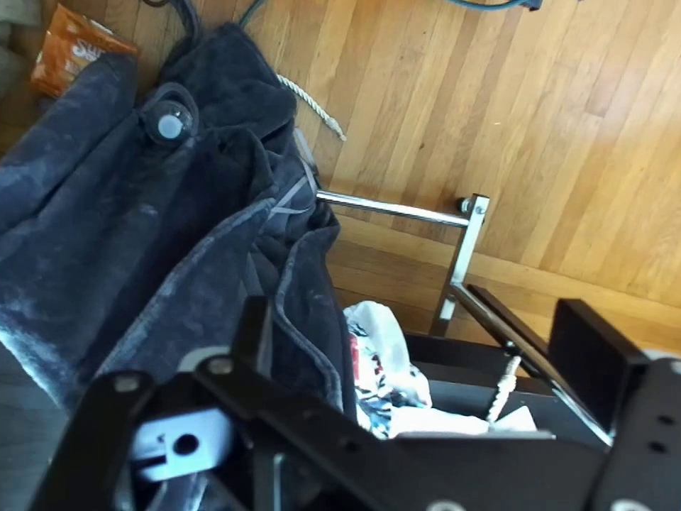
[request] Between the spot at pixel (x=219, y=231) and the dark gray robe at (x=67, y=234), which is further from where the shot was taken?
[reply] The spot at pixel (x=219, y=231).
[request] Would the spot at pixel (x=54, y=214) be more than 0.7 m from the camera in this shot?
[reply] No.
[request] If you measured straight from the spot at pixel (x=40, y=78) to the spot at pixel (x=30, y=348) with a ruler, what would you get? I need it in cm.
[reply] 74 cm.
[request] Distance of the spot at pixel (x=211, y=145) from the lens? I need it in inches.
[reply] 31 in.
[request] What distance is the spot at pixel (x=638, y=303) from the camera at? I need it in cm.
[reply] 123 cm.
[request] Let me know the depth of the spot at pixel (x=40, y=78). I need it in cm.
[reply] 85 cm.
